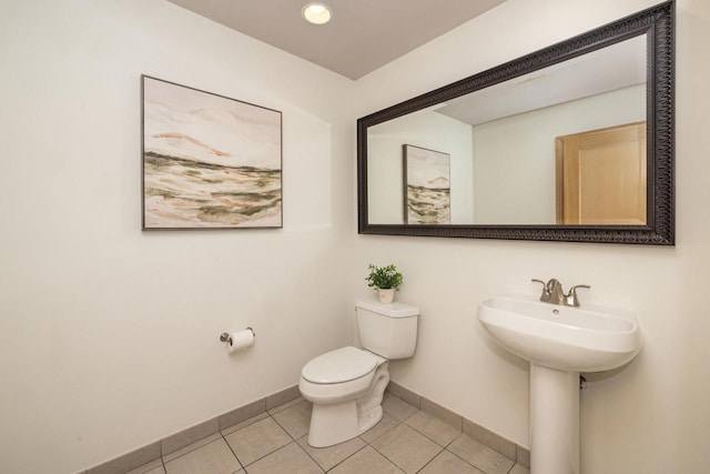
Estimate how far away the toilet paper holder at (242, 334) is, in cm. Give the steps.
Edge pixels: (220, 341), (255, 333)
Actual span ≈ 20.5 cm
Span in the image = √((255 - 220)² + (341 - 333)²) = 36 px
Focal length ≈ 310 px
Distance = focal length · actual span / span in the image = 310 · 20.5 / 36 = 176.5 cm
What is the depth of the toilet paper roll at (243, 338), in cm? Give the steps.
Edge pixels: (228, 344), (255, 335)
Actual span ≈ 15.9 cm
Span in the image = √((255 - 228)² + (344 - 335)²) = 28 px
Distance = focal length · actual span / span in the image = 310 · 15.9 / 28 = 176.0 cm
